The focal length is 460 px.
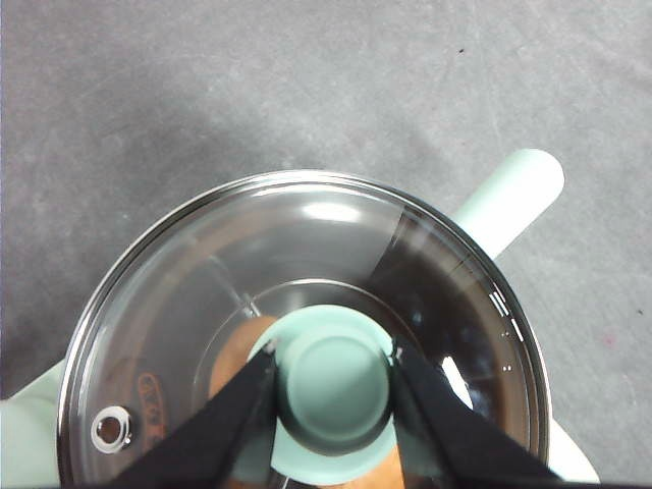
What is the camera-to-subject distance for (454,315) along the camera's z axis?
17.5 cm

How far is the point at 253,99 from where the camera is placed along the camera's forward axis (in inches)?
13.95

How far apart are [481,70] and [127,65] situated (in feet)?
0.930

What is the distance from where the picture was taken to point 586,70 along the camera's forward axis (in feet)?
1.351

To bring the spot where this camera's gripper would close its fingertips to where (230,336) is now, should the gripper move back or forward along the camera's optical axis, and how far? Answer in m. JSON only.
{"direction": "forward", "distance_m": 0.045}

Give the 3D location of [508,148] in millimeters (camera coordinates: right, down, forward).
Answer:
(142, -78, 375)

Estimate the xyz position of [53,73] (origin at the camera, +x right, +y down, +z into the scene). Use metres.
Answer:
(-0.203, -0.124, 0.336)

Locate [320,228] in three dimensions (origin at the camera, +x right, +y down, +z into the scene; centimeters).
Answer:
(-0.5, -0.6, 17.5)

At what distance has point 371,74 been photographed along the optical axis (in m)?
0.378

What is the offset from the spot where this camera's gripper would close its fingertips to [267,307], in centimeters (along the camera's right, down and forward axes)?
(-2.6, -0.6, 5.1)

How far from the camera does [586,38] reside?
42.4cm

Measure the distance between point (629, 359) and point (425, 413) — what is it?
320 mm

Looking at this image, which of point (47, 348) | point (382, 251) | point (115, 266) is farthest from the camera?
point (47, 348)

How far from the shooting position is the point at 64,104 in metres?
0.331

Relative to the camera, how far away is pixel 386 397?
0.350 ft

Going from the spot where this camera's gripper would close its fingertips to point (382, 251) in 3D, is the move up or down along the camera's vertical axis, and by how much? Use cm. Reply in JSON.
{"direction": "up", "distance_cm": 2.7}

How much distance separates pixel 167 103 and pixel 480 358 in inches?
11.28

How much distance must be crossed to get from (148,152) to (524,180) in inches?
9.78

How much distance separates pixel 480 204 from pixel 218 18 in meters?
0.272

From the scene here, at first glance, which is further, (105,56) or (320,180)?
(105,56)

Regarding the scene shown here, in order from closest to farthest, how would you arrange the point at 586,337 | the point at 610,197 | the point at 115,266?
the point at 115,266, the point at 586,337, the point at 610,197

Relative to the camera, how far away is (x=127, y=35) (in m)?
0.355

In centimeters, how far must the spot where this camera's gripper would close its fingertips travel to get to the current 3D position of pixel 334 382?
1.6

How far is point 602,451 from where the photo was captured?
0.310 m

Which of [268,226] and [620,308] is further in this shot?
[620,308]

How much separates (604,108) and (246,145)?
30.8 centimetres

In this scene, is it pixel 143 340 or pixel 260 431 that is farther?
pixel 143 340
